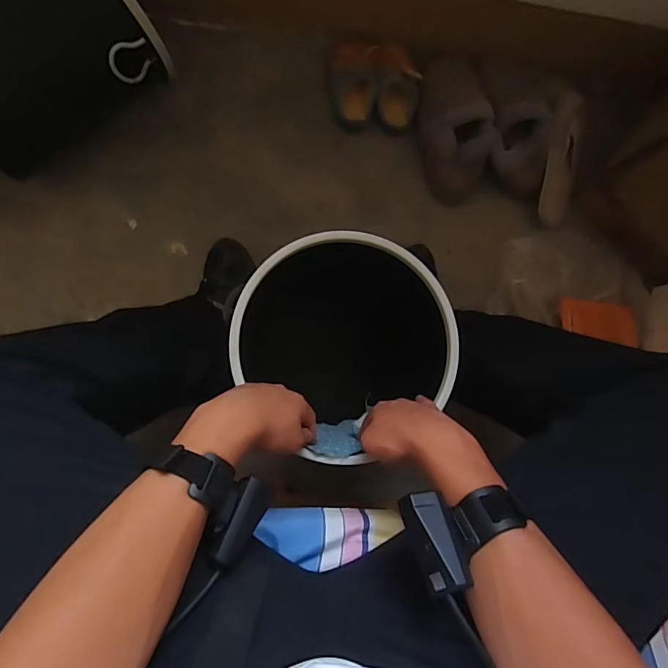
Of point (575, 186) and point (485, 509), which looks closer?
point (485, 509)

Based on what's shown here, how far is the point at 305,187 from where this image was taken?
86.1 cm

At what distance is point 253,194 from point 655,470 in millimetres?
737

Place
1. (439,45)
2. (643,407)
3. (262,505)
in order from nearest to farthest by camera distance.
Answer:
(262,505), (643,407), (439,45)

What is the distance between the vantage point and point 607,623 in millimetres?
284

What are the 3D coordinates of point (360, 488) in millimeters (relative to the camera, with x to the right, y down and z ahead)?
(45, 264, 756)

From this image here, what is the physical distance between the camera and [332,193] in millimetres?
869

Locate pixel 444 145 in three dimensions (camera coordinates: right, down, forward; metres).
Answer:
(0.202, -0.345, 0.809)

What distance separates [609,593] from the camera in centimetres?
40.4

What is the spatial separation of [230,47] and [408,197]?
0.447 metres

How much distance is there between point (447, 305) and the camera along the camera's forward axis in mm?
530

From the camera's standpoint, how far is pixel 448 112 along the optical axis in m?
0.802

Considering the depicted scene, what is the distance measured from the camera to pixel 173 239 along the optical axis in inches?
31.46

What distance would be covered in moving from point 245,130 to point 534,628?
2.775 ft

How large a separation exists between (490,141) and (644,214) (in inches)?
12.02

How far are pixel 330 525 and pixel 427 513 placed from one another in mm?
173

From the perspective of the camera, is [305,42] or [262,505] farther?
[305,42]

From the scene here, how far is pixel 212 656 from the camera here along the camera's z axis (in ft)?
0.964

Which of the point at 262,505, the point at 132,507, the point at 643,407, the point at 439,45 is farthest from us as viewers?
the point at 439,45

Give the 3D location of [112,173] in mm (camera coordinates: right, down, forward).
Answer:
(-390, -282, 778)

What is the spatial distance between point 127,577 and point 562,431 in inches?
16.96

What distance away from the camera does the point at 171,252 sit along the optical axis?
79.6 cm
